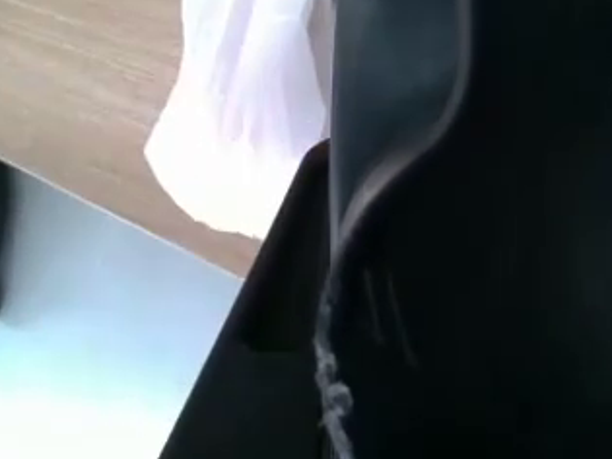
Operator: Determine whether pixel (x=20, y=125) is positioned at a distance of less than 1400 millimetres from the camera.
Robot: Yes
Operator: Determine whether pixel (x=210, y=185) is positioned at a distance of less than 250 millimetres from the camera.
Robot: No
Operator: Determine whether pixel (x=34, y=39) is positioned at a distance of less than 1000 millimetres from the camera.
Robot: Yes
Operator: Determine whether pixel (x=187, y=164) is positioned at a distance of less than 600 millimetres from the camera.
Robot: Yes
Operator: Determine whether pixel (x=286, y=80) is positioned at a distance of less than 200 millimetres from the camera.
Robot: No
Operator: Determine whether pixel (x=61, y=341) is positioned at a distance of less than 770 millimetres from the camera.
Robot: No
